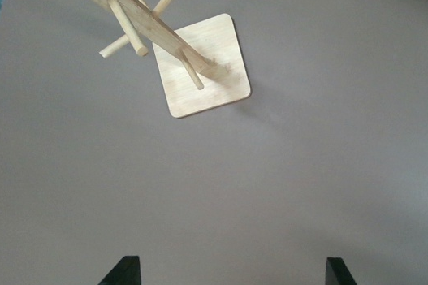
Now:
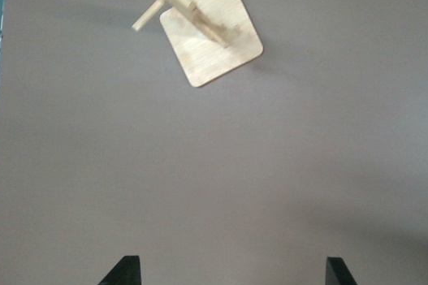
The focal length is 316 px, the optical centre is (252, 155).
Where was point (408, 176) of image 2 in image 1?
[379, 253]
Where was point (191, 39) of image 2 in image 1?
[179, 68]
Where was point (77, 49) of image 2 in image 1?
[65, 56]
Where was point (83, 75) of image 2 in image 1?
[66, 82]
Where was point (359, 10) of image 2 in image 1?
[356, 71]
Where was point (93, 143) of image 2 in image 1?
[62, 153]
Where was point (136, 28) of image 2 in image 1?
[104, 55]
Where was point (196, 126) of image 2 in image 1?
[168, 157]
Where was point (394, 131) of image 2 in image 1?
[372, 203]
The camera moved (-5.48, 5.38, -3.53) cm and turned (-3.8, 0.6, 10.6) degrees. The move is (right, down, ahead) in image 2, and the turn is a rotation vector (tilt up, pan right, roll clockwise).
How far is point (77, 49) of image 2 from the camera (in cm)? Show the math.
Same point in image 1: (65, 56)
Lens distortion: small
With the camera's turn undone = (65, 56) rotated by (3.8, -0.6, -10.6) degrees = (39, 70)
Parallax in x = 39 - 77 = -38 px
Pixels from centre = 39 - 252 = -213 px
Depth = (focal length * move right - pixels from centre * move ahead) / parallax = (316 * (-5.48) - (-213) * (-3.53)) / (-38) = (-1731.68 - 751.89) / (-38) = -2483.57 / (-38) = 65.4 cm
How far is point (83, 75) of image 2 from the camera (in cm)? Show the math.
Same point in image 1: (66, 82)
Lens distortion: small
With the camera's turn undone = (66, 82) rotated by (3.8, -0.6, -10.6) degrees = (46, 96)
Parallax in x = 46 - 83 = -37 px
Pixels from centre = 46 - 252 = -206 px
Depth = (focal length * move right - pixels from centre * move ahead) / parallax = (316 * (-5.48) - (-206) * (-3.53)) / (-37) = (-1731.68 - 727.18) / (-37) = -2458.86 / (-37) = 66.5 cm
